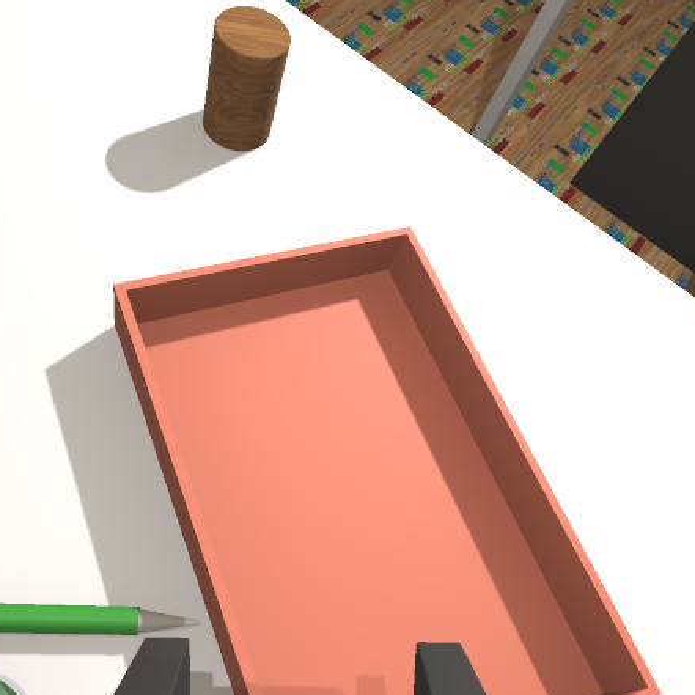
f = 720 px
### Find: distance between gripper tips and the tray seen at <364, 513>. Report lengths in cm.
14.2 cm

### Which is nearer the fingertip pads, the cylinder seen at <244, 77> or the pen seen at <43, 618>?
the pen

